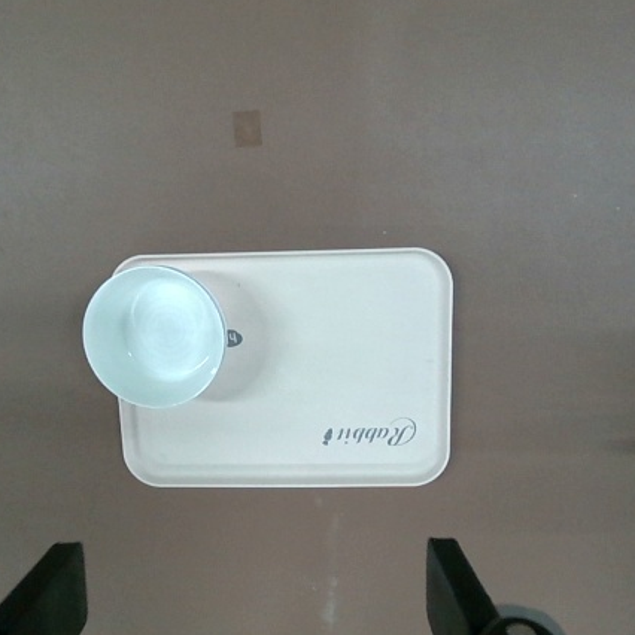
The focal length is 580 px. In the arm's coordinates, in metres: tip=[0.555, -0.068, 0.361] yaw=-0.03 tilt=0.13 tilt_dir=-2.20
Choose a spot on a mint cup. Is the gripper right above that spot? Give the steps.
Mint cup: at (152, 325)
Where the gripper would land: (312, 323)
Error right in the picture ≈ -0.143 m
Error up in the picture ≈ 0.003 m
Picture right, in the arm's axes = (cos(yaw), sin(yaw)) = (cos(-0.03), sin(-0.03)) = (1.000, -0.030)
Picture up, in the arm's axes = (-sin(yaw), cos(yaw)) = (0.030, 1.000)
Move = error right * picture right + error up * picture up = -0.143 * (1.000, -0.030) + 0.003 * (0.030, 1.000) = (-0.143, 0.007) m
New position = tip + move = (0.555, -0.068) + (-0.143, 0.007) = (0.412, -0.061) m
Length of the move = sqrt((-0.143)^2 + 0.007^2) = 0.143 m
Lined up (within 0.02 m)? 0.143 >= 0.02, so no
